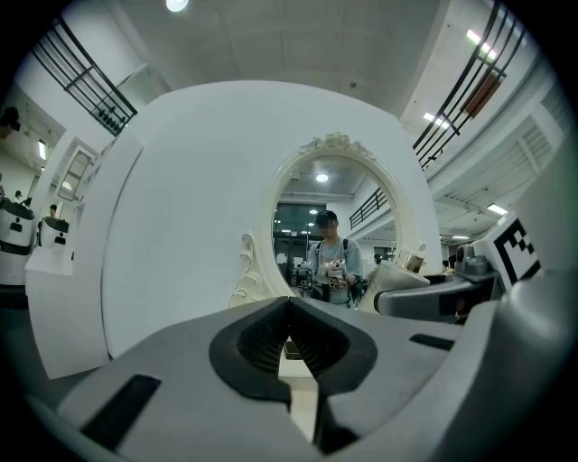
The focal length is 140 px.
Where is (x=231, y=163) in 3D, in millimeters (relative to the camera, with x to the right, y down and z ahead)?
(-242, -289, 523)

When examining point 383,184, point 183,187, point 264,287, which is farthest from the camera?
point 183,187

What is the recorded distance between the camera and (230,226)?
1.486ft

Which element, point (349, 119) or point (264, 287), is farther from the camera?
point (349, 119)

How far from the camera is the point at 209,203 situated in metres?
0.486

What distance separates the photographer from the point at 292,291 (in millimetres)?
372

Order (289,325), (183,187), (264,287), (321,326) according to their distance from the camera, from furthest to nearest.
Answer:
(183,187) > (264,287) > (289,325) > (321,326)

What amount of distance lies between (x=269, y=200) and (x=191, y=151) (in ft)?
1.956

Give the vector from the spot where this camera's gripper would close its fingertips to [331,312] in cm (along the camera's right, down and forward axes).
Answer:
(2.0, -0.1, -3.2)

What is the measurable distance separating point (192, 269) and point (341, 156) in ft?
2.344

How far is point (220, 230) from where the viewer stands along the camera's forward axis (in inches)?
17.85

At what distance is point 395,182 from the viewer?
0.420m

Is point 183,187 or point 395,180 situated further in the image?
point 183,187

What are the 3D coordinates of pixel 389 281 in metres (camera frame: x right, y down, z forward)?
(0.114, 0.057, 0.128)

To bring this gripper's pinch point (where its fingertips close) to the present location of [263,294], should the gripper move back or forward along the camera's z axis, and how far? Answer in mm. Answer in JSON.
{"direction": "forward", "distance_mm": 260}

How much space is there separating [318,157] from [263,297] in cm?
53.0

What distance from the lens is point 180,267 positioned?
0.437 metres

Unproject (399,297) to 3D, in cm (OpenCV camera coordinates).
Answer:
(10.3, 6.1, 9.8)

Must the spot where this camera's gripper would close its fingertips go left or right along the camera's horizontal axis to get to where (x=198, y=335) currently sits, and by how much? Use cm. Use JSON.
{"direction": "left", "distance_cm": 5.2}

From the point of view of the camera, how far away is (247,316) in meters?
0.074

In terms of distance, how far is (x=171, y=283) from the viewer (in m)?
0.426

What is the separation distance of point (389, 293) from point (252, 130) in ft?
2.543

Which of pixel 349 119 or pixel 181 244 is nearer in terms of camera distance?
pixel 181 244

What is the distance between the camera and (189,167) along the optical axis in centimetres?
55.5

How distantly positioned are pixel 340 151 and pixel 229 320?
597 millimetres

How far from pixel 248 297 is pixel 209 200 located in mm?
388

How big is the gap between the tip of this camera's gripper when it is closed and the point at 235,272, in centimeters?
35.8
